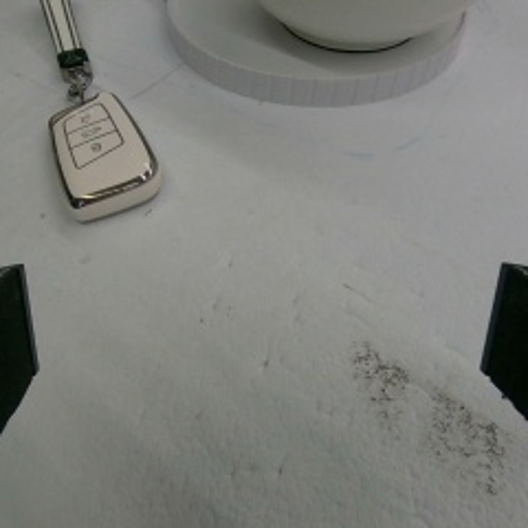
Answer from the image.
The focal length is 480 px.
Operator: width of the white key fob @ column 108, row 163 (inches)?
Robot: 1.5 in
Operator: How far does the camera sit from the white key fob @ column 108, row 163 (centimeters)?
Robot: 19.3 cm
